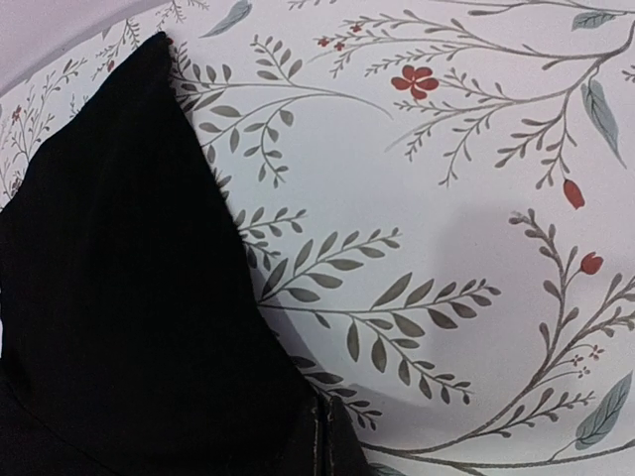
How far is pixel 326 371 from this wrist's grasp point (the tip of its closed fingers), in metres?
0.01

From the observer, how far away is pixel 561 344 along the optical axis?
8.5 cm

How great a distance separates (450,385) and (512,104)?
94 millimetres

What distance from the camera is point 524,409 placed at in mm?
85

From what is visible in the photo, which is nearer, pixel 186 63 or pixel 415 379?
pixel 415 379

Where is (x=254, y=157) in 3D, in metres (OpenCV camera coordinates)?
(-0.023, -0.029, 0.118)

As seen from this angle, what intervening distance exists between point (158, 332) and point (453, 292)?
4.01 inches

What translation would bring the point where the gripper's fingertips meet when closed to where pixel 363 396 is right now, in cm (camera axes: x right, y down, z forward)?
(1.3, -0.1, 0.6)

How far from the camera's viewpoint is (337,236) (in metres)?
0.11

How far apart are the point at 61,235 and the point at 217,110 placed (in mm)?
99

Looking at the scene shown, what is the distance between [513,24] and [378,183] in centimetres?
8.6

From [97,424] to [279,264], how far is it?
0.360 feet

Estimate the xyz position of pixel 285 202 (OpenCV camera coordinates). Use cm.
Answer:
(-1.2, -1.1, 11.3)

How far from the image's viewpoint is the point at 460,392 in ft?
0.30

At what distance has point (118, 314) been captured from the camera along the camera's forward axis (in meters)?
0.11

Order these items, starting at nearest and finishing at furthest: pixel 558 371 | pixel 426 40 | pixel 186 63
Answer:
pixel 558 371 → pixel 426 40 → pixel 186 63

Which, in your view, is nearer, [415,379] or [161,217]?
[415,379]

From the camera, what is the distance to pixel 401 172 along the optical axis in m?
0.10

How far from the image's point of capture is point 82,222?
0.13m

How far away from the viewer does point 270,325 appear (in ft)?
0.36

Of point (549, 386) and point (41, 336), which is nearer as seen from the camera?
point (549, 386)

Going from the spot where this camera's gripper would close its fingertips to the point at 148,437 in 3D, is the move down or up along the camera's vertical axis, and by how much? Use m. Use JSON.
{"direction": "down", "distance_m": 0.026}

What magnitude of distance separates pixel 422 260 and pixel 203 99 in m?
0.11

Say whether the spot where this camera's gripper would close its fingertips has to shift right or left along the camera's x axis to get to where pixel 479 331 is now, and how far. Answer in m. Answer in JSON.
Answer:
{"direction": "right", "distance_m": 0.048}

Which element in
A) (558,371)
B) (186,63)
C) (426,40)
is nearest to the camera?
(558,371)

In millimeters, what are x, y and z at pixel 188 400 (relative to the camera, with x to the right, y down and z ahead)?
(-47, 58, 104)

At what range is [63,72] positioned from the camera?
17.0 cm
